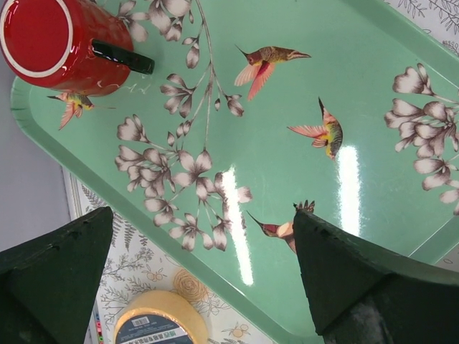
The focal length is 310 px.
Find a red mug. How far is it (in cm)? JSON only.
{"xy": [65, 42], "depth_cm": 24.0}
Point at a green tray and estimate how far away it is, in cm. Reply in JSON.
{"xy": [365, 44], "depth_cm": 27.3}
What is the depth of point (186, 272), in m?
0.353
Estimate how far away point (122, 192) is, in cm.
34.8
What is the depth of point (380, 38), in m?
0.270
